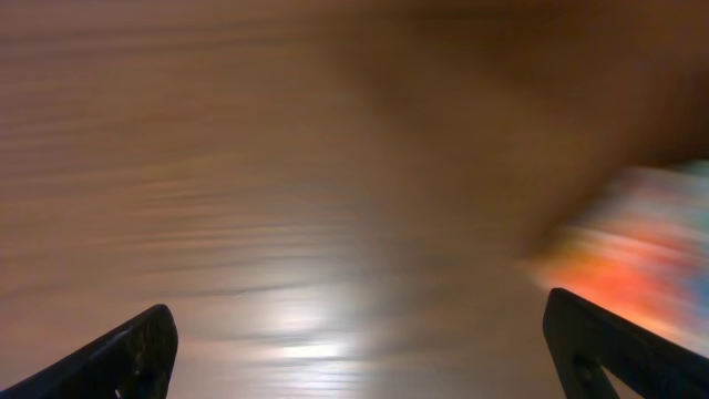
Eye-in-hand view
Camera-to-surface at (666,37) range?
Answer:
About 166mm
Does the surface at (214,205) or the surface at (635,151) sit farther from the camera?
Answer:
The surface at (214,205)
How far into the scene is the surface at (668,184), counting from the camera?
Answer:
About 173mm
Distance of the surface at (635,151) relative to the surface at (325,115)?
Answer:
About 158mm
From this vantage point, how far off is the surface at (224,126)?
Answer:
About 214mm
